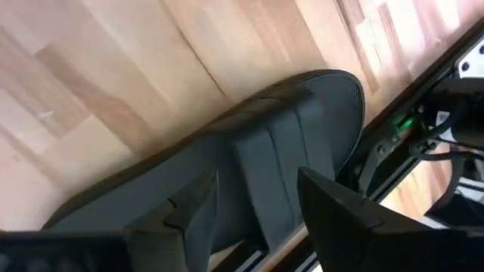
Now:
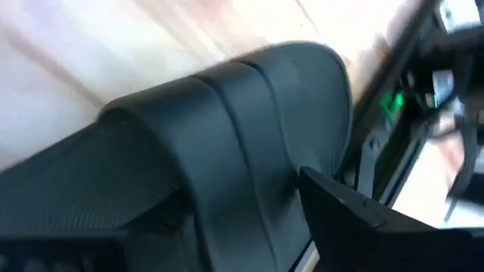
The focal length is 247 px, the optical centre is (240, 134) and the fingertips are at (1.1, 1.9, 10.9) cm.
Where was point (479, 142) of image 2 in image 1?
[466, 171]
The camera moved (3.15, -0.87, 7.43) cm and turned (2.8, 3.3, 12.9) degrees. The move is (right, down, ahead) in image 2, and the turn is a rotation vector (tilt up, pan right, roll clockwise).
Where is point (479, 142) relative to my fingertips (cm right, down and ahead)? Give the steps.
In image 1: (466, 171)
Lens distortion: small
With the camera's turn undone = (466, 171) rotated by (-2.8, -3.3, -12.9) degrees = (446, 134)
Parallax in x = 446 - 479 = -33 px
Pixels from centre = 446 - 240 = 206 px
Depth = (focal length * move right - pixels from centre * move ahead) / parallax = (247 * 3.15 - 206 * 7.43) / (-33) = (778.05 - 1530.58) / (-33) = -752.53 / (-33) = 22.8 cm
Right of the camera: about 22.4 cm
Down from the camera: about 0.8 cm
Offset = (right, down, depth) - fingertips = (22.4, 0.8, 22.8) - (1.1, 1.9, 10.9) = (21.3, -1.1, 11.9) cm
Between the fingers? no
